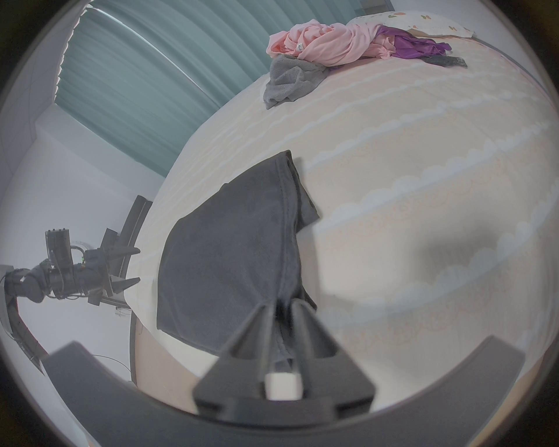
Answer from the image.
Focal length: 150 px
Which is the far one, pixel (205, 268) or pixel (387, 136)?

pixel (205, 268)

Who is nearer to the camera, pixel (320, 173) or pixel (206, 177)?

pixel (320, 173)

What's the camera depth reading for pixel (260, 283) (cm)?

13.6 centimetres

Tell me if pixel (217, 322) is farther away than pixel (294, 156).

nope

